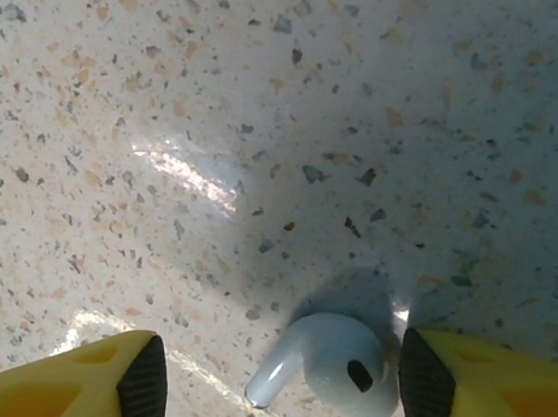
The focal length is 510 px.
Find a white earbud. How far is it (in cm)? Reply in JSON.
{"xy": [338, 350], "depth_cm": 9.0}
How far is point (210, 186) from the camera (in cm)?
10.1
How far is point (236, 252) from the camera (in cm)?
10.3
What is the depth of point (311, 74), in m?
0.087
